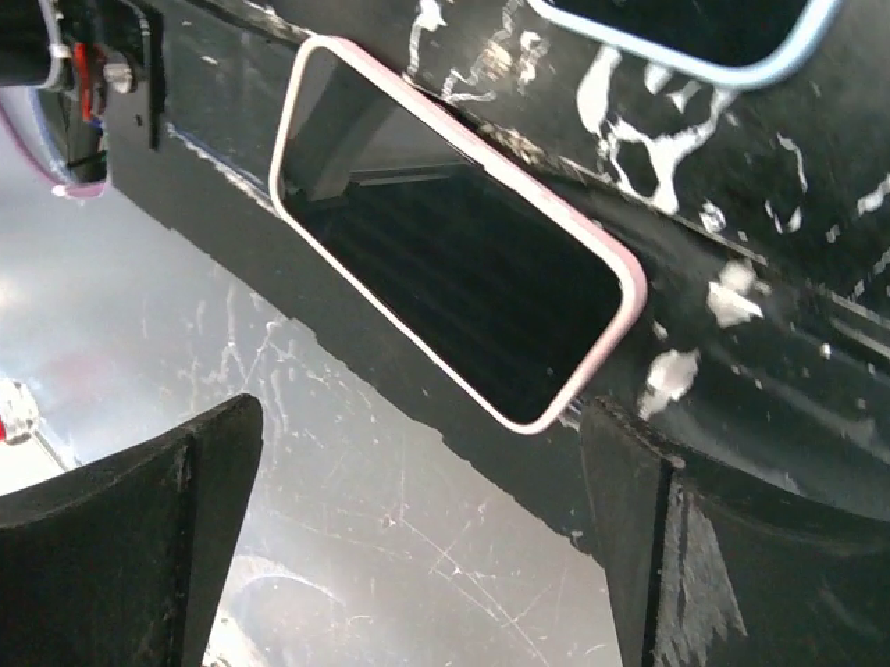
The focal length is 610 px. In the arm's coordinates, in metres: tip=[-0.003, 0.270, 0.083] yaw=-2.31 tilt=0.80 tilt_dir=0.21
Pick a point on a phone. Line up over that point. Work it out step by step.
Phone: at (508, 285)
Spot straight below the gripper: (542, 333)
Error right in the image: about -0.014 m
Error up in the image: about 0.013 m
Image right, in the arm's axes = (cos(yaw), sin(yaw)) = (cos(-2.31), sin(-2.31)) = (-0.674, -0.739)
Image up, in the arm's axes = (-sin(yaw), cos(yaw)) = (0.739, -0.674)
Move = error right * image right + error up * image up = -0.014 * (-0.674, -0.739) + 0.013 * (0.739, -0.674) = (0.019, 0.002) m
Goal = tip + move = (-0.003, 0.270) + (0.019, 0.002) = (0.016, 0.272) m
Length of the move = sqrt(0.019^2 + 0.002^2) = 0.019 m
Lined up before the move (within 0.02 m)? 0.019 < 0.02, so yes
